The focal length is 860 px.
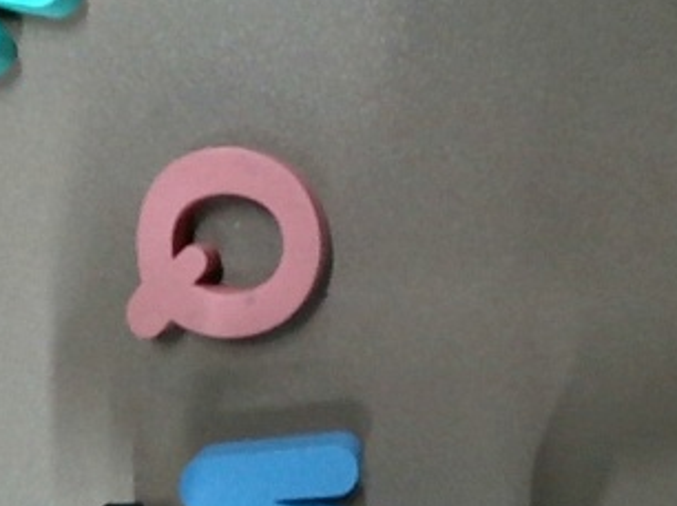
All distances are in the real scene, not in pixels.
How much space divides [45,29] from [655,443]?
5.19 inches

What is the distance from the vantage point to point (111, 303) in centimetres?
15.9

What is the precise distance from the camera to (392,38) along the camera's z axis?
0.487ft

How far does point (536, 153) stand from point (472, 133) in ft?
0.04

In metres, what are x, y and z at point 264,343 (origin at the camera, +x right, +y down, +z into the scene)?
(-0.013, 0.016, 0.157)

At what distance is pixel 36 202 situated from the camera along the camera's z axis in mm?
158

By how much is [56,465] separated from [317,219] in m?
0.07

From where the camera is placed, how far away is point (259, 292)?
149 millimetres

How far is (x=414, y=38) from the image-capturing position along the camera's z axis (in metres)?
0.15

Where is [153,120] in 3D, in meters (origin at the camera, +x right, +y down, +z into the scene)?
(-0.033, -0.024, 0.154)

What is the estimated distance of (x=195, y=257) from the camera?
149 millimetres

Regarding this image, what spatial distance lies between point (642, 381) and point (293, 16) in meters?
0.09

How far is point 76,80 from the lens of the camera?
15.5 cm

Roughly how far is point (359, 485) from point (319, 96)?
71 mm

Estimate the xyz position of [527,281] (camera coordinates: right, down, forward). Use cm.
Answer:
(3.4, 0.5, 15.1)

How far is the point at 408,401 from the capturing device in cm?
15.5

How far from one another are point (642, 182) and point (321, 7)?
6.4 cm

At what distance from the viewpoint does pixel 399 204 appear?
0.15 meters
